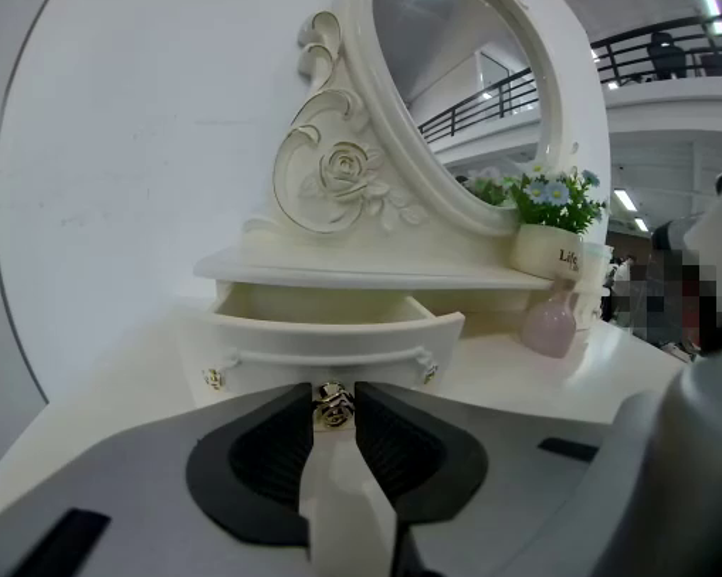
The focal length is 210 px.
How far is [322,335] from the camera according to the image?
0.323 ft

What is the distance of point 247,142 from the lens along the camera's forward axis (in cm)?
21.0

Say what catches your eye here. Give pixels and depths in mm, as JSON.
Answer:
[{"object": "small drawer", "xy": [328, 335], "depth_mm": 99}]

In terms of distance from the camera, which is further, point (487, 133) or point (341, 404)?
point (487, 133)

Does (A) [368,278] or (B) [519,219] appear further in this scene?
(B) [519,219]

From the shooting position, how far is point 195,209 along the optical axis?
217 millimetres

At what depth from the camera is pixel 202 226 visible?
226 millimetres

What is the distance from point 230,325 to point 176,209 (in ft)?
0.797

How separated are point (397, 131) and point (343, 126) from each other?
67 millimetres

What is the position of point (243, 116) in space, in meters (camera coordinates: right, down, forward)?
(-0.142, -0.216, 0.197)

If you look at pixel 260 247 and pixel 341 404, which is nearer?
pixel 341 404

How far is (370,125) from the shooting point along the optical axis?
0.733ft

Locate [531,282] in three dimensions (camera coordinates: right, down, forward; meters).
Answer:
(0.219, -0.005, 0.242)

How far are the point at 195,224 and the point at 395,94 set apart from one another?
1.001ft

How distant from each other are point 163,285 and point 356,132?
33.2 cm

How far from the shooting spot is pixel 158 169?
0.601 feet

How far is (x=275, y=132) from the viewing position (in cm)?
21.4

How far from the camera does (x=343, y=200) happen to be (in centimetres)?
24.0
